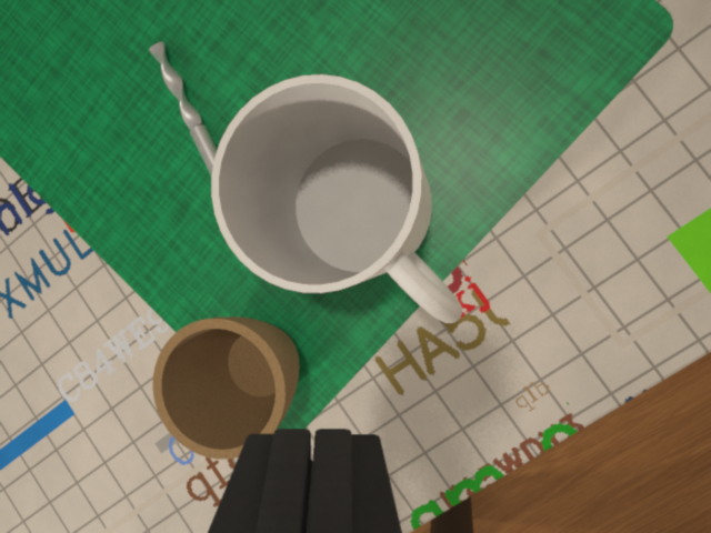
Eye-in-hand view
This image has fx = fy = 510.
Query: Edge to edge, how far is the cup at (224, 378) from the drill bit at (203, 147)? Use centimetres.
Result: 7.0
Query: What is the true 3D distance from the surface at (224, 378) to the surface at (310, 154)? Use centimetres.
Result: 13.7
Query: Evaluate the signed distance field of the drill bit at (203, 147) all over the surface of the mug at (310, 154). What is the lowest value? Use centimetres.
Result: 3.3
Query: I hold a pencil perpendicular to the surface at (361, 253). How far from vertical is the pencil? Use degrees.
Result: 0
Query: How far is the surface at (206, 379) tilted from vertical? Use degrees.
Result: 13
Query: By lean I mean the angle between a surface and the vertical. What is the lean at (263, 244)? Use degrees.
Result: 0
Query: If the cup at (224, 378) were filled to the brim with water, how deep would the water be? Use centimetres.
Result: 5.4
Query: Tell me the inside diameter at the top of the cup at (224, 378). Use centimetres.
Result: 5.9
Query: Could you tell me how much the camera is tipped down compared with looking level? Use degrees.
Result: 79
